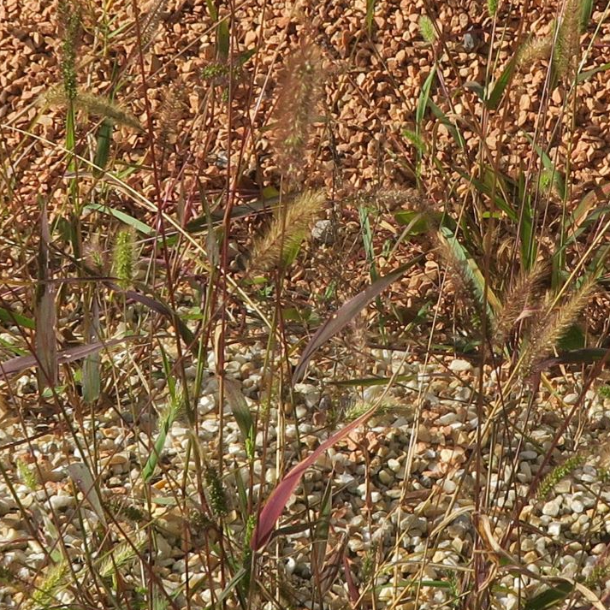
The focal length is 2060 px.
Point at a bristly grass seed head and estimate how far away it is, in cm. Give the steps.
Position in the image: (299, 111)
Opposite edges: (285, 191), (307, 43)
Size in the image = √((307 - 285)² + (191 - 43)²) = 150 px
True size ≈ 6.7 cm
Depth = focal length · true size / size in the image = 2060 · 6.7 / 150 = 92.0 cm
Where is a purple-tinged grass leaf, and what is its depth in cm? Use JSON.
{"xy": [32, 362], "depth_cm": 104.8}
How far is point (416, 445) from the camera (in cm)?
126.5
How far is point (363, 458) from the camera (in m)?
1.263
